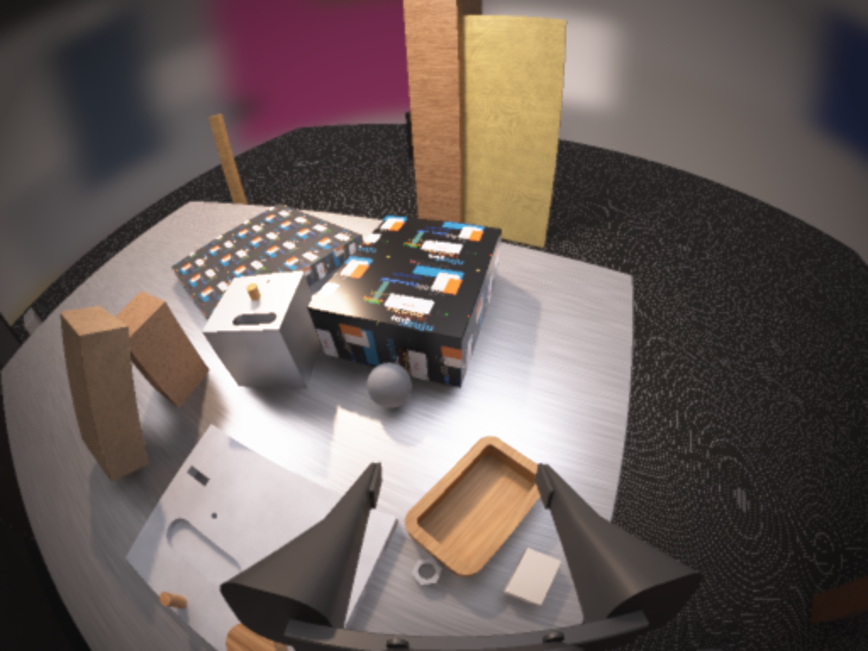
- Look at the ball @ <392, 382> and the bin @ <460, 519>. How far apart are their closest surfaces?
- around 64 millimeters
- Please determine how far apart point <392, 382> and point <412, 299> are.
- around 67 millimeters
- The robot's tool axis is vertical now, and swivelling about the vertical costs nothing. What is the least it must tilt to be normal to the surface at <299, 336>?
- around 90°
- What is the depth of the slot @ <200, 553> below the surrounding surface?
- around 6 millimeters
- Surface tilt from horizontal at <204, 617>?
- around 0°
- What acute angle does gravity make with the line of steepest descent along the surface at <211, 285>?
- around 90°
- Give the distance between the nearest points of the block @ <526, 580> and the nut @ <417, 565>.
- around 40 millimeters
